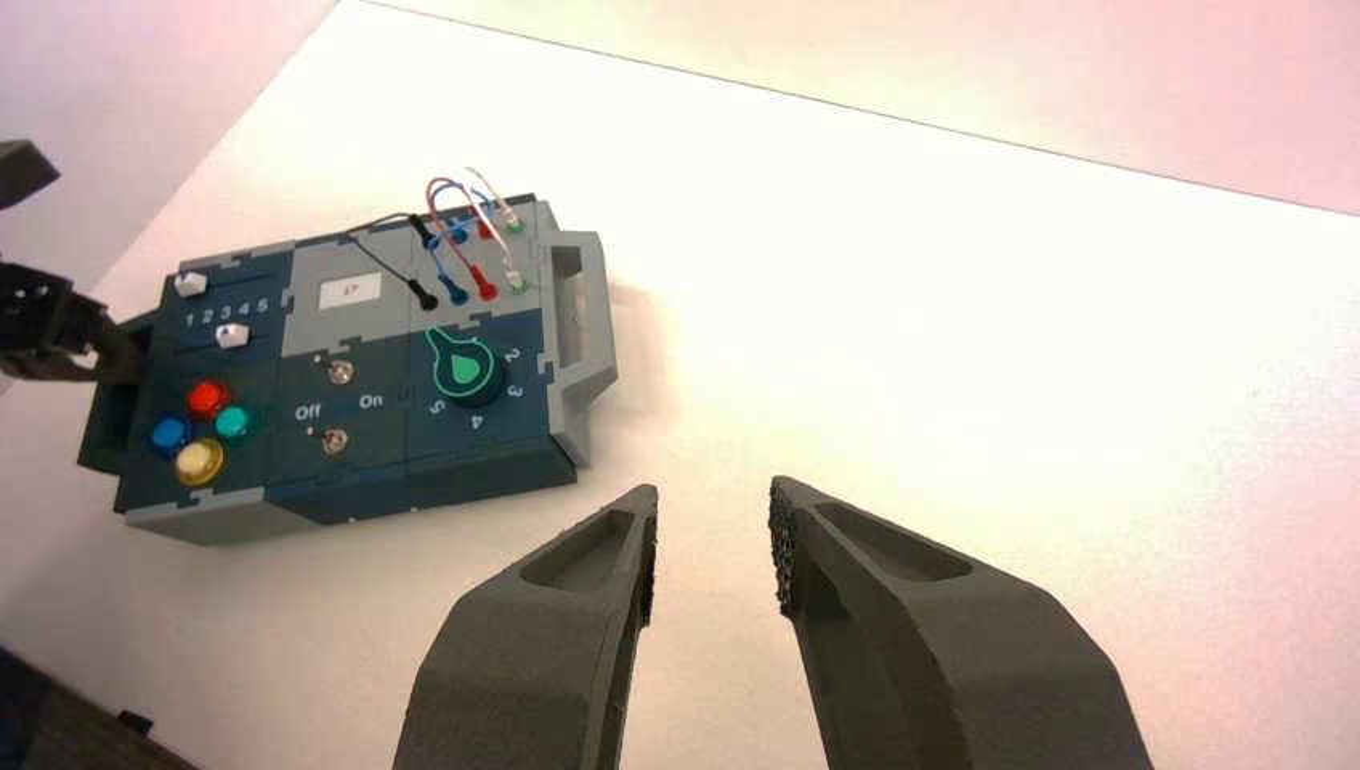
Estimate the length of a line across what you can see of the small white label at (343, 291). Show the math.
Physical size ~ 4.9 cm
Edges: (319, 296), (380, 284)
Size in the image = sqrt((380 - 319)**2 + (296 - 284)**2) = 62 px
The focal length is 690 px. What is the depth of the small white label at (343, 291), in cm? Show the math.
Distance from the camera = focal length * physical size / size in the image = 690 * 4.9 / 62 = 54.5 cm
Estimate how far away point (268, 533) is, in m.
0.511
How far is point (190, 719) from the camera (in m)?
0.478
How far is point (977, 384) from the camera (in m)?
0.514
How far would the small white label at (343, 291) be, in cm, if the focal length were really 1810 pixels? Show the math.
Distance from the camera = focal length * physical size / size in the image = 1810 * 4.9 / 62 = 143.0 cm
